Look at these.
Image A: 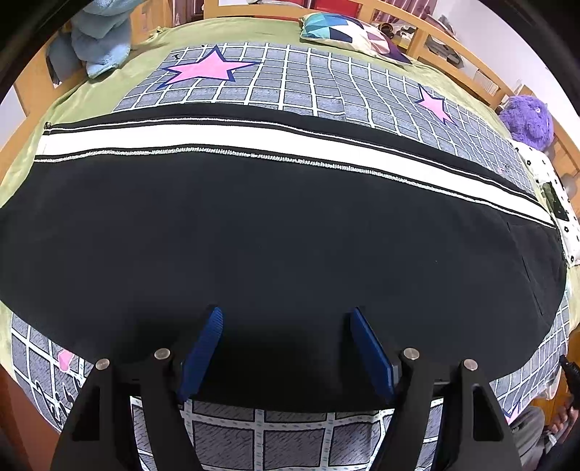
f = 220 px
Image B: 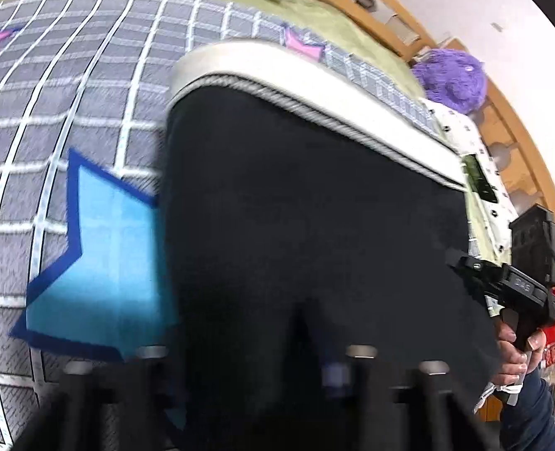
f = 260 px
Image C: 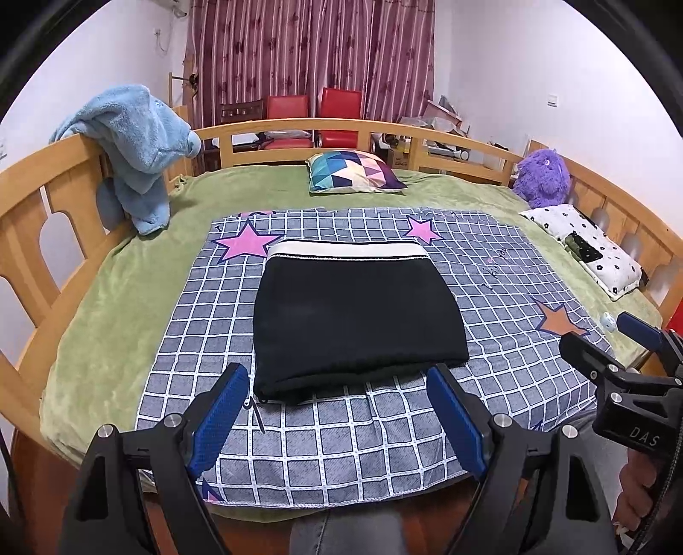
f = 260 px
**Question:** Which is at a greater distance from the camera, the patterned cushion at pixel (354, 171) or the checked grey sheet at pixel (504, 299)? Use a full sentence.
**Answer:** From the camera's viewpoint, the farther of the patterned cushion at pixel (354, 171) and the checked grey sheet at pixel (504, 299) is the patterned cushion.

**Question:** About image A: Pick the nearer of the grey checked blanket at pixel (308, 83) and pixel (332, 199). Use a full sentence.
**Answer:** Between the grey checked blanket at pixel (308, 83) and pixel (332, 199), the one closer to the camera is pixel (332, 199).

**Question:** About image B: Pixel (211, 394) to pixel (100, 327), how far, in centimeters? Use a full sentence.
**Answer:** Measured in 3D, the distance from pixel (211, 394) to pixel (100, 327) is 6.1 cm.

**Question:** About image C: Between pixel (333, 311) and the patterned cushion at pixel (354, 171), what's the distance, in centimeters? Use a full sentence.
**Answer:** The distance of pixel (333, 311) from the patterned cushion at pixel (354, 171) is about 72.1 cm.

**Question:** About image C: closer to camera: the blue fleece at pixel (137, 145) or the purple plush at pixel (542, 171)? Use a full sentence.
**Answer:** Checking the blue fleece at pixel (137, 145) against the purple plush at pixel (542, 171), the one with less depth is the blue fleece.

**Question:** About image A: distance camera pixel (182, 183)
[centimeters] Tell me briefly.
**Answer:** Pixel (182, 183) sits 15.1 cm from the camera.

